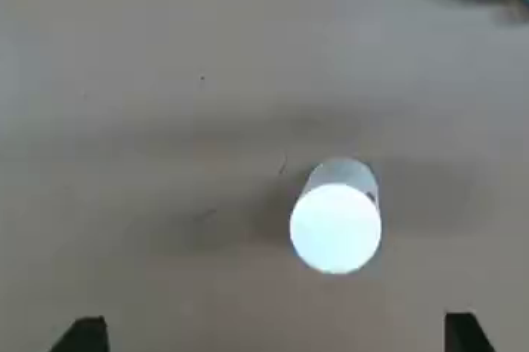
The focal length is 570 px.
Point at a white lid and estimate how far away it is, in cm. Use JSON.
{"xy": [335, 221], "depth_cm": 35.1}
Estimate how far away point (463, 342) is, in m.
0.122
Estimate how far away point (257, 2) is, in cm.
46.2
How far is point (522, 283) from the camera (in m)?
0.463
